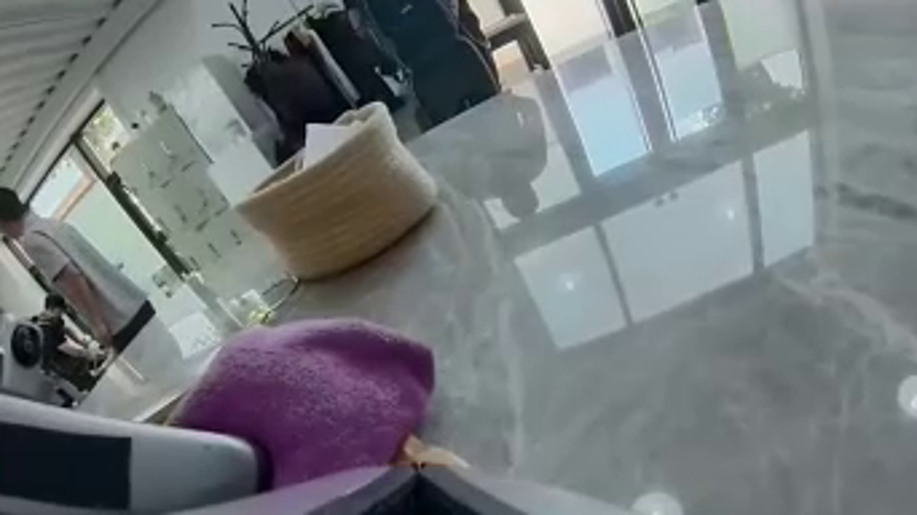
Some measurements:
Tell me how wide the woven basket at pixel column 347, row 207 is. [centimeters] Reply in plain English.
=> To fit around the woven basket at pixel column 347, row 207, the fingers should spread 8.1 cm.
